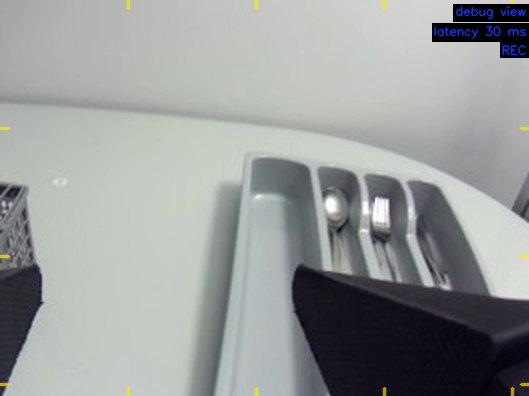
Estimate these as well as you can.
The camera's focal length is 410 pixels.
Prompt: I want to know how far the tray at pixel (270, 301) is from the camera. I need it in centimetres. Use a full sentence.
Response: The tray at pixel (270, 301) appears at a camera distance of 39.8 centimetres.

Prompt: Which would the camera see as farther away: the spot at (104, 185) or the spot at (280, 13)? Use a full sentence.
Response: From the camera's viewpoint, the farther of the spot at (104, 185) and the spot at (280, 13) is the spot at (280, 13).

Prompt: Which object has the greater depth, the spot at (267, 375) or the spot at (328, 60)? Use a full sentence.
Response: From the camera's viewpoint, the farther of the spot at (267, 375) and the spot at (328, 60) is the spot at (328, 60).

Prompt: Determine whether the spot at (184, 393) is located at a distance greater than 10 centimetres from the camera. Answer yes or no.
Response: Yes

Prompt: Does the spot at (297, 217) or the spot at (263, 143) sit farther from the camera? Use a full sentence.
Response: Depth comparison of the spot at (297, 217) and the spot at (263, 143): the farther is the spot at (263, 143).

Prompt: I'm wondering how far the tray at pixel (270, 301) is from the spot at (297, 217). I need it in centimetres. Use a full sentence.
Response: The vector from the spot at (297, 217) to the tray at pixel (270, 301) has a length of 15.0 centimetres.

